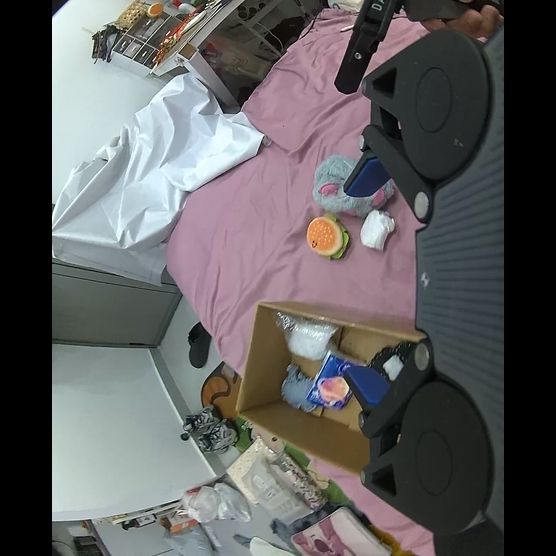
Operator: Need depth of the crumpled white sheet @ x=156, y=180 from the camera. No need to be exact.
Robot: Approx. 0.63 metres
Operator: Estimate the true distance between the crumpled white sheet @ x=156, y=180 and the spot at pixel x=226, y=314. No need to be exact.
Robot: Approx. 0.46 metres
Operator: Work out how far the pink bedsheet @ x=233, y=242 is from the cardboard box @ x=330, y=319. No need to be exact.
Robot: Approx. 0.30 metres
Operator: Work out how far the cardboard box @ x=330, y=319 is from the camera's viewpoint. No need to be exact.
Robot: Approx. 0.25 metres
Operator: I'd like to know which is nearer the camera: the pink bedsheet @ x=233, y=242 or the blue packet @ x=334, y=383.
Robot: The blue packet
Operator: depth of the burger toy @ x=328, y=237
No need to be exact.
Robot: Approx. 0.33 metres
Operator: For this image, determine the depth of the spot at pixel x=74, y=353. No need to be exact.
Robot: Approx. 1.03 metres
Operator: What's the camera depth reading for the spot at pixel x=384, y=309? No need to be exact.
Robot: Approx. 0.30 metres
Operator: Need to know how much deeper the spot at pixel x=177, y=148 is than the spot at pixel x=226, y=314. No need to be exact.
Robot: Approx. 0.14 metres
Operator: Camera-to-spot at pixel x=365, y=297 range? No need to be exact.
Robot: Approx. 0.32 metres
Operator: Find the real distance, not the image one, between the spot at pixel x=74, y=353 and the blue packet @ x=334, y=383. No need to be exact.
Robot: Approx. 1.45 metres
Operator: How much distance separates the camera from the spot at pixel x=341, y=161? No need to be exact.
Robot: Approx. 0.29 metres
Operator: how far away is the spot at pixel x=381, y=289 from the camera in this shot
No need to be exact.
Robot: Approx. 0.31 metres
